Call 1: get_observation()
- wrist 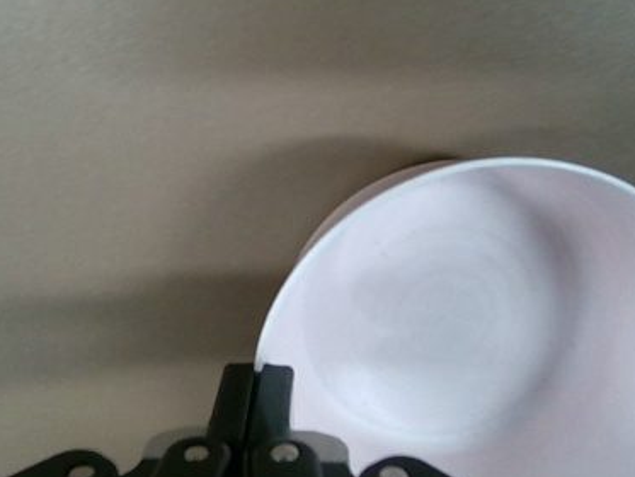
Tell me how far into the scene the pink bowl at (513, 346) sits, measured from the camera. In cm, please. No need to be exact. Approximately 20 centimetres
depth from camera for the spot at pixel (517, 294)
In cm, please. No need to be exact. Approximately 20 centimetres
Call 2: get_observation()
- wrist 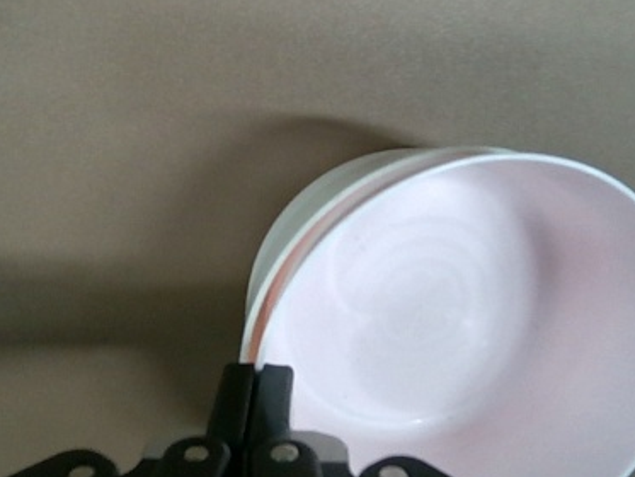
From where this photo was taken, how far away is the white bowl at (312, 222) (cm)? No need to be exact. Approximately 17 centimetres
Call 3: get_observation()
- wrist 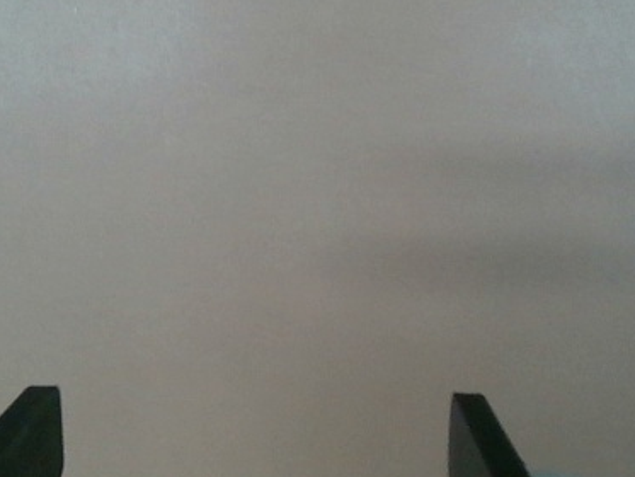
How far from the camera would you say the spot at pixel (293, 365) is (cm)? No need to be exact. Approximately 61 centimetres
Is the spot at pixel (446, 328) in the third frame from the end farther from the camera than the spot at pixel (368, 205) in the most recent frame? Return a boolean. False
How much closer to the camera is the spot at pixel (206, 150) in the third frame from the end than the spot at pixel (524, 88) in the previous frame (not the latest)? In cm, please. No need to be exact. 3 centimetres
